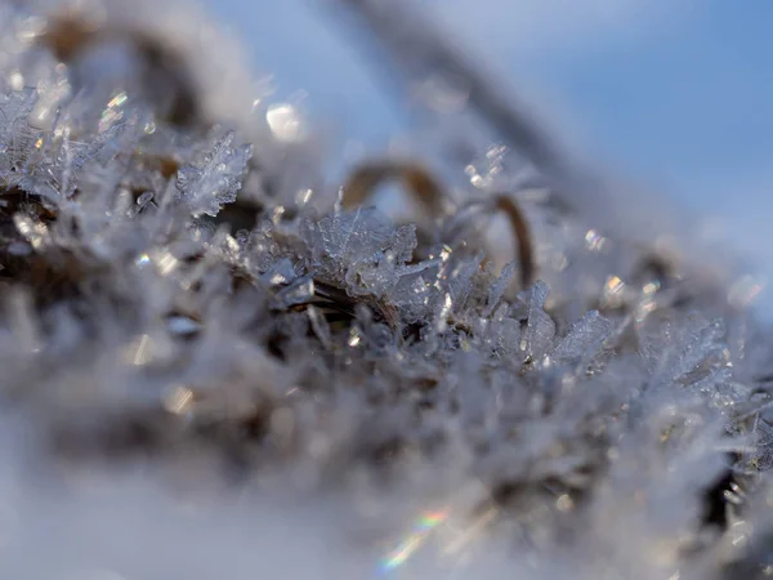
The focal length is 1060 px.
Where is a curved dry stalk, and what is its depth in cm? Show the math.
Location: (148, 50)
Edge pixels: (53, 19), (199, 97)
Span in pixels = √((199 − 53)² + (97 − 19)²) = 166 px
Actual span ≈ 1.0 cm
Distance = focal length × actual span / span in pixels = 1060 × 1.0 / 166 = 6.4 cm
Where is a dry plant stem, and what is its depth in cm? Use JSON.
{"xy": [392, 172], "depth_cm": 5.8}
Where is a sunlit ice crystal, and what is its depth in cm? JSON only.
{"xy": [214, 175], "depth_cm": 4.1}
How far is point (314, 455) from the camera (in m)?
0.033
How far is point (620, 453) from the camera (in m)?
0.035
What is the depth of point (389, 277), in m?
0.040
